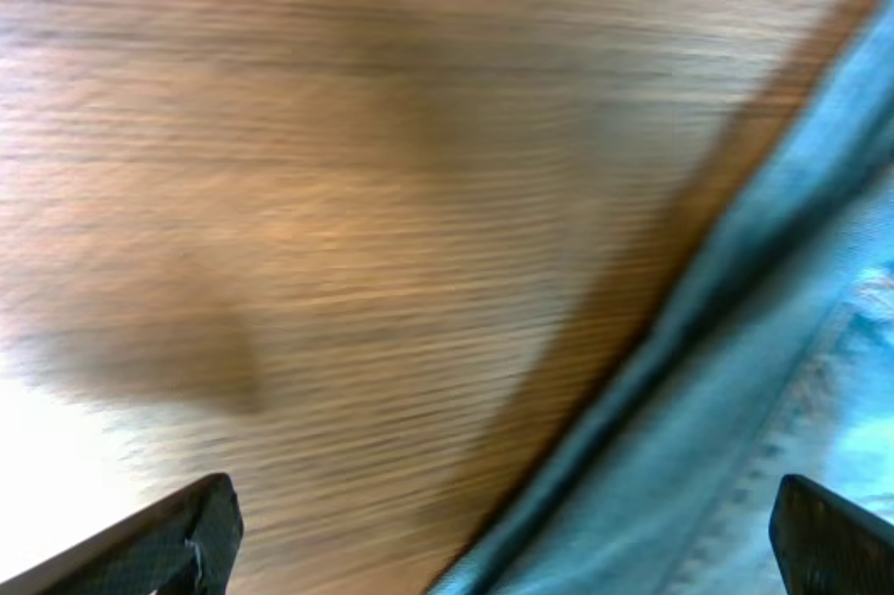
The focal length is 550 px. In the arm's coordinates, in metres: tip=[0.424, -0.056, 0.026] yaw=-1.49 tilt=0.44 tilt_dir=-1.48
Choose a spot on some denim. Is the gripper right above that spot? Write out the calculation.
Denim: at (838, 363)
Spot straight below the gripper: (435, 386)
Offset right in the image ≈ 0.107 m
Offset up in the image ≈ -0.007 m (measured parallel to the ground, though from here the point appears above the landing spot)
Image right, in the arm's axes = (cos(yaw), sin(yaw)) = (cos(-1.49), sin(-1.49)) = (0.081, -0.997)
Image up, in the arm's axes = (-sin(yaw), cos(yaw)) = (0.997, 0.081)
Move = offset right × image right + offset up × image up = 0.107 × (0.081, -0.997) + (-0.007) × (0.997, 0.081) = (0.002, -0.107) m
New position = tip + move = (0.424, -0.056) + (0.002, -0.107) = (0.426, -0.163) m
Length of the move = √(0.002² + (-0.107)²) = 0.107 m
Lined up (within 0.02 m)? 0.107 ≥ 0.02, so no
